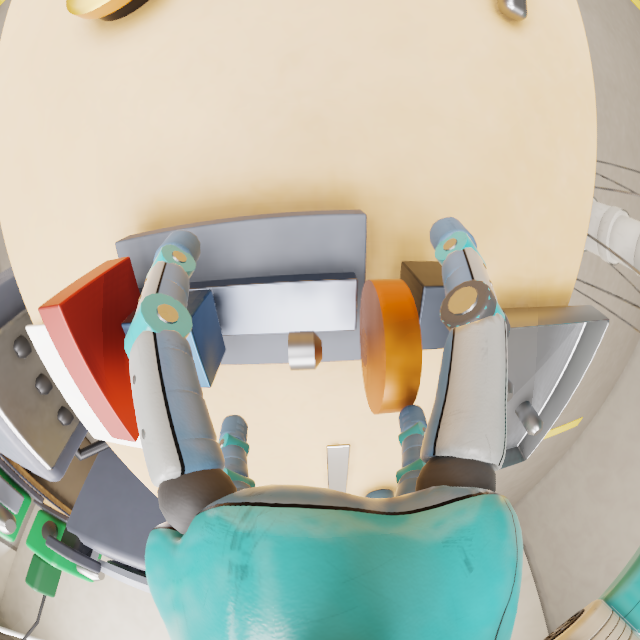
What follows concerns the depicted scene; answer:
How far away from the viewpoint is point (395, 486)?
0.537 m

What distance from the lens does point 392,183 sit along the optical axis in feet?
0.774

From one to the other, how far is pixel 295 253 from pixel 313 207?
5.6 centimetres

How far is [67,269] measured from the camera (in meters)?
0.259

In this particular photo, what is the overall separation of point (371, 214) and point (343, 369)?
0.192 metres

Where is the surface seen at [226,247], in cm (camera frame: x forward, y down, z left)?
(22.2, -6.2, 8.0)

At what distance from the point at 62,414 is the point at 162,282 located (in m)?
1.068

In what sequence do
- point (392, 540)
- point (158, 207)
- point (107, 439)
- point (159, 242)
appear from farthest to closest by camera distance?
point (107, 439) > point (158, 207) > point (159, 242) > point (392, 540)

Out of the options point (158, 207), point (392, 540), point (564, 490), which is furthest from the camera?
point (564, 490)

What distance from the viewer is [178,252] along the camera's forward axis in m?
0.081

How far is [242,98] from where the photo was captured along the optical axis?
0.189 m

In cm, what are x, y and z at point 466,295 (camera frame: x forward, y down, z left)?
(6.1, -0.6, -3.6)

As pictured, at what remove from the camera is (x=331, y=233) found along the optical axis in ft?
0.722

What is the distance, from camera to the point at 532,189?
0.752 ft

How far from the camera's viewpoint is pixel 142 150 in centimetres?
20.4

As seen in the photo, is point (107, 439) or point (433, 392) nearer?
point (433, 392)

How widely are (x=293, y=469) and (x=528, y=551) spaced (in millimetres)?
5259

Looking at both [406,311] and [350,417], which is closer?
[406,311]

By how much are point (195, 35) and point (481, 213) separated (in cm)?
35.1

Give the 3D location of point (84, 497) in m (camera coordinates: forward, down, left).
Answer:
(0.958, 1.039, 1.378)

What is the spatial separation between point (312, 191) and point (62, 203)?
1.032 feet

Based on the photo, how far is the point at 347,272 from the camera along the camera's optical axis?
234 millimetres

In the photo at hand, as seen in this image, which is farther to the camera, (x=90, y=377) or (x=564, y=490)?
(x=564, y=490)
